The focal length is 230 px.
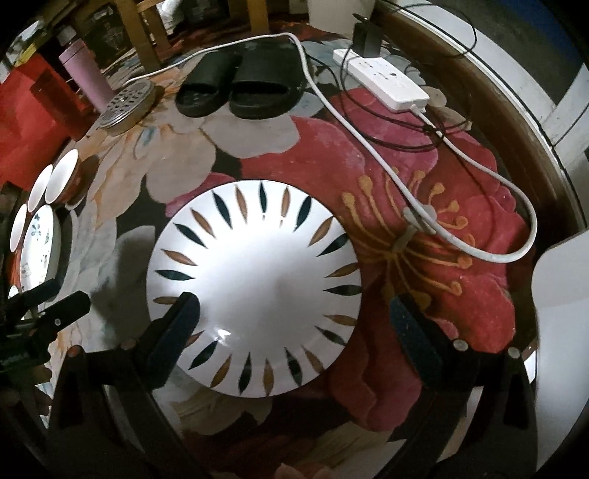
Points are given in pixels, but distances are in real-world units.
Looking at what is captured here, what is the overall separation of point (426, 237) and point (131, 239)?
1.161ft

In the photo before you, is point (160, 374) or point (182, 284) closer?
point (160, 374)

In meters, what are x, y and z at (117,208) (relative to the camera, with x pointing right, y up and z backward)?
(-0.245, 0.036, -0.251)

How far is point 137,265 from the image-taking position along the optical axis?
223mm

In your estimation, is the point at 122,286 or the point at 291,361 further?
the point at 122,286

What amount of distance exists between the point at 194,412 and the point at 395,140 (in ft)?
1.33

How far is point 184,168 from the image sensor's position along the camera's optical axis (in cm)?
26.4

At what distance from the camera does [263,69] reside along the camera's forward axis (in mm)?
265

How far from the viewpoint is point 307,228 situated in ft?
0.70

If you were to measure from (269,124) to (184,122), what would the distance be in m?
0.14

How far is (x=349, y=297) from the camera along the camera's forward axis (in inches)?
7.14

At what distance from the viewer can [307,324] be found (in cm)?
18.9

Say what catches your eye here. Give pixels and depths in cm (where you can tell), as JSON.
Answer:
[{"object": "white cable", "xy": [368, 147]}, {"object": "leaf-pattern plate", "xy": [254, 287], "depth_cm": 20.7}]

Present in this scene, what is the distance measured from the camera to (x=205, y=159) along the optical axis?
266mm

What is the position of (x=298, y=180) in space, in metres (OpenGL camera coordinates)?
(0.008, 0.060, -0.248)

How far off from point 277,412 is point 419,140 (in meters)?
0.37

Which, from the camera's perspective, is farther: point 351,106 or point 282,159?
point 351,106

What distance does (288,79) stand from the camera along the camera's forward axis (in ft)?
0.88
